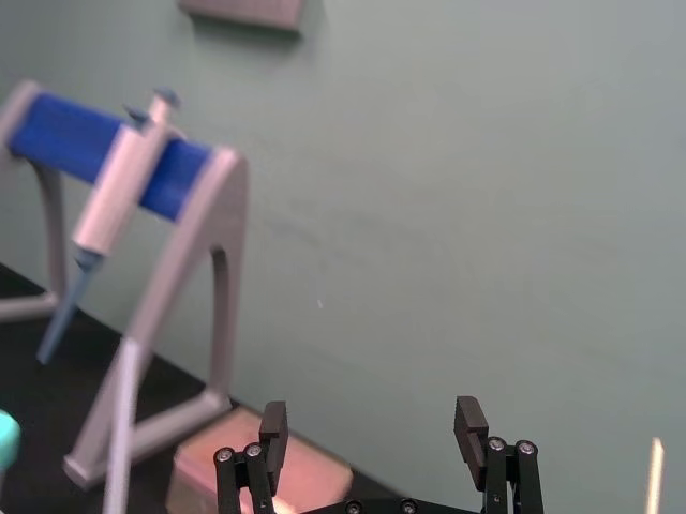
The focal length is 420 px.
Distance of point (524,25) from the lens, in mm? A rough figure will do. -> 607 mm
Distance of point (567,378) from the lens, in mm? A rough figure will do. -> 612 mm
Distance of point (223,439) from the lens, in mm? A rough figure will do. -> 340 mm
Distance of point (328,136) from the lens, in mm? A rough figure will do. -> 728 mm
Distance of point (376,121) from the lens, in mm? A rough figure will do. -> 696 mm
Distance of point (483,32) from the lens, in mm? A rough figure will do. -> 627 mm
